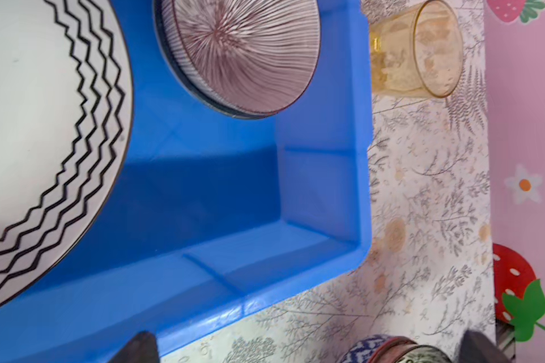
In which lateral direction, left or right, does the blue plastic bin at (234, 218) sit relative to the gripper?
That's left.

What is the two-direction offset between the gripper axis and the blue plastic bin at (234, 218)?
Shift 5.9 centimetres to the left and 10.7 centimetres down.

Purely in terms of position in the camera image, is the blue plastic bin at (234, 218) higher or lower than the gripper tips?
The blue plastic bin at (234, 218) is higher in the camera image.

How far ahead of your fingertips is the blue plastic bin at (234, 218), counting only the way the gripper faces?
Roughly 18.7 centimetres.

